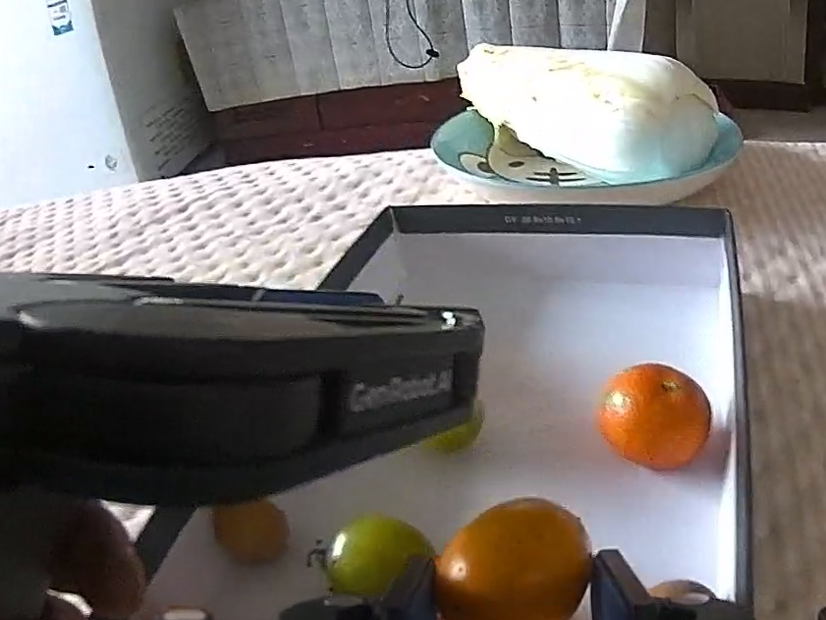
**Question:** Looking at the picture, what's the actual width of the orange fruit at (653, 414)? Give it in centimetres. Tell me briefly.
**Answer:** Roughly 4.0 cm.

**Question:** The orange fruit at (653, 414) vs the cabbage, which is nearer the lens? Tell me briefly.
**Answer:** The orange fruit is in front.

